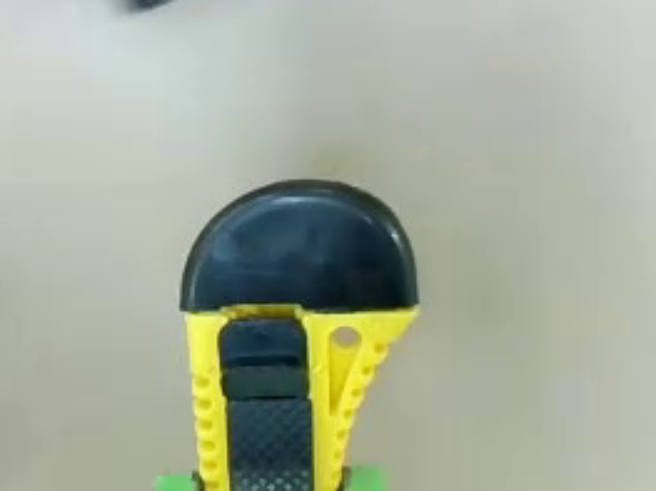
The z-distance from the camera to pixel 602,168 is 9.4 inches.
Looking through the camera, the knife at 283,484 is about 5.2 inches away.
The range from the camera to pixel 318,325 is 5.2 inches.
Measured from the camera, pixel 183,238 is 9.5 inches away.
